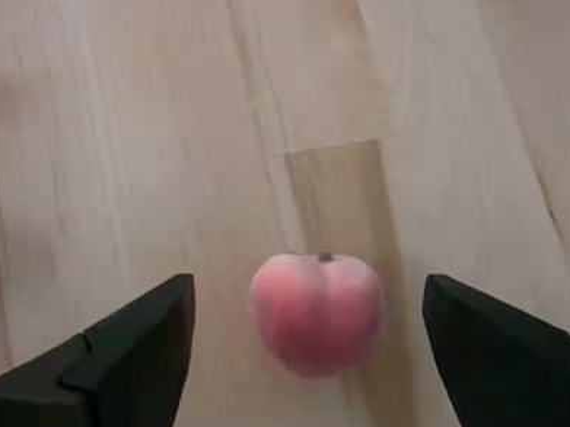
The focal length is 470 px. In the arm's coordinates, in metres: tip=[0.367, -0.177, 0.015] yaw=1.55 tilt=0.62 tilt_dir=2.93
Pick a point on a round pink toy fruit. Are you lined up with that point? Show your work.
Round pink toy fruit: at (317, 292)
Spot straight below the gripper: (315, 301)
Gap right in the picture ≈ 0.001 m
Gap up in the picture ≈ 0.002 m
Picture right, in the arm's axes = (cos(yaw), sin(yaw)) = (cos(1.55), sin(1.55)) = (0.021, 1.000)
Picture up, in the arm's axes = (-sin(yaw), cos(yaw)) = (-1.000, 0.021)
Move = gap right × picture right + gap up × picture up = 0.001 × (0.021, 1.000) + 0.002 × (-1.000, 0.021) = (-0.002, 0.001) m
Goal = tip + move = (0.367, -0.177) + (-0.002, 0.001) = (0.365, -0.176) m
Distance to move = √((-0.002)² + 0.001²) = 0.002 m
Lined up (within 0.02 m)? 0.002 < 0.02, so yes
